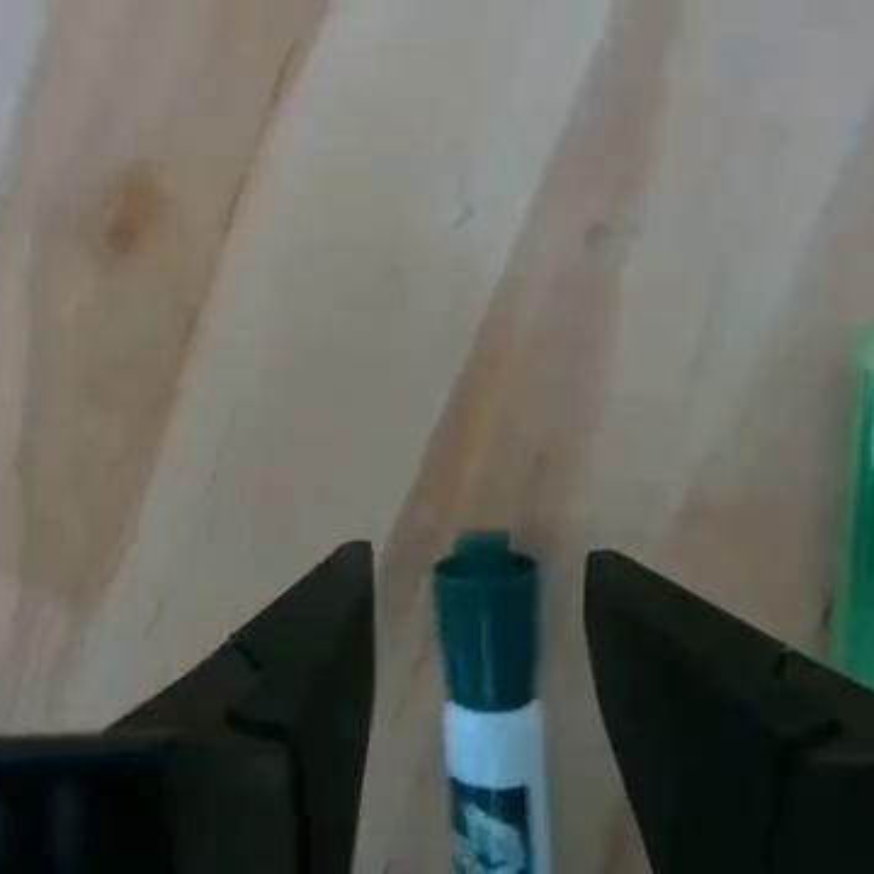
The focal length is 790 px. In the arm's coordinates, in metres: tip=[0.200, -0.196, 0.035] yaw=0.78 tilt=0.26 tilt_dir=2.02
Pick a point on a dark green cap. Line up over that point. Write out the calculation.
Dark green cap: pixel (481, 705)
Spot straight below the gripper: (472, 552)
Gap right in the image ≈ 0.002 m
Gap up in the image ≈ -0.023 m
Image right, in the arm's axes = (cos(yaw), sin(yaw)) = (cos(0.78), sin(0.78)) = (0.711, 0.703)
Image up, in the arm's axes = (-sin(yaw), cos(yaw)) = (-0.703, 0.711)
Move = gap right × image right + gap up × image up = 0.002 × (0.711, 0.703) + (-0.023) × (-0.703, 0.711) = (0.018, -0.015) m
New position = tip + move = (0.200, -0.196) + (0.018, -0.015) = (0.218, -0.211) m
Distance to move = √(0.018² + (-0.015)²) = 0.023 m
Lined up already (within 0.02 m)? 0.023 ≥ 0.02, so no
